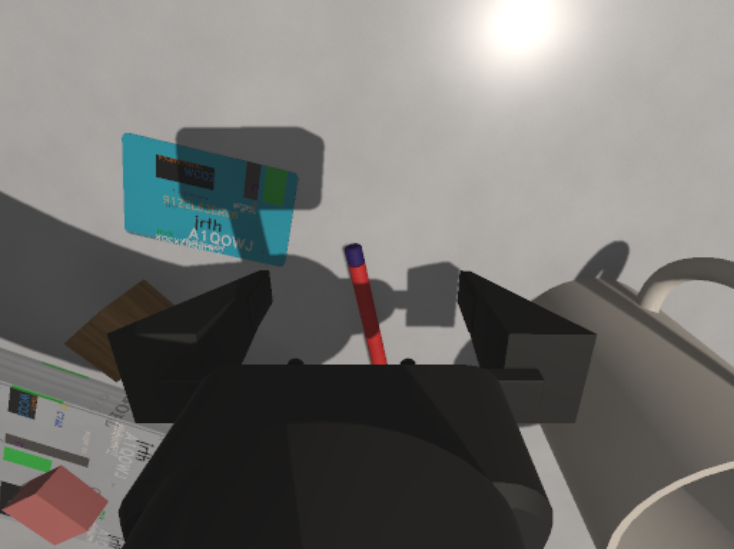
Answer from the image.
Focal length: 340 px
<question>does the gripper need to shift left to line up with the book
Reply YES or NO.</question>
<answer>YES.</answer>
<question>What's the camera depth reading for the pen, in inches? Digits only.</question>
<answer>7.3</answer>
<question>Is the mug left or right of the robot hand?</question>
<answer>right</answer>
<question>The gripper should point straight at the cube seen at (112, 319). How far must it move in each in-plane direction, in inches? Digits only. Use signs: + is right and down.</question>
<answer>(-4.8, 0.5)</answer>
<question>You're trying to reach the block seen at (56, 505). Move left or right?</question>
<answer>left</answer>
<question>the card relative to the jaws, all three axes please
Report lengths in inches. Digits only. Count right and down and forward as positive.</question>
<answer>(-3.2, -1.5, 0.7)</answer>
<question>How far must the jaws travel forward to reach the level of the surface at (465, 156), in inches? Digits only.</question>
<answer>0.7</answer>
<question>How far should I advance the hand so its fingertips are level with the book, in inches? Digits only.</question>
<answer>0.2</answer>
